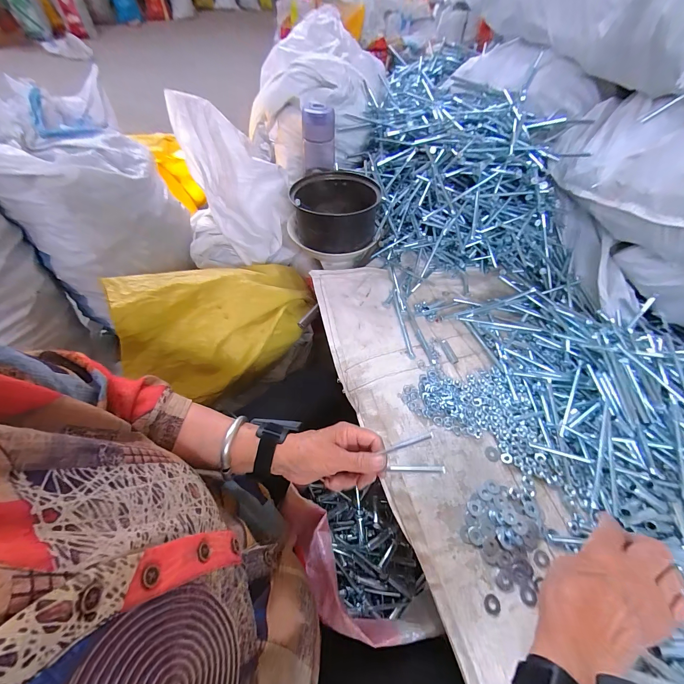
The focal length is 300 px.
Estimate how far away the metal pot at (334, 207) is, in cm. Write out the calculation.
Endpoints: (289, 198), (381, 198)
Real size: about 17.9 cm
Apparent size = 381 - 289 = 92 px
Depth = focal length * real size / apparent size = 300 * 17.9 / 92 = 58.4 cm
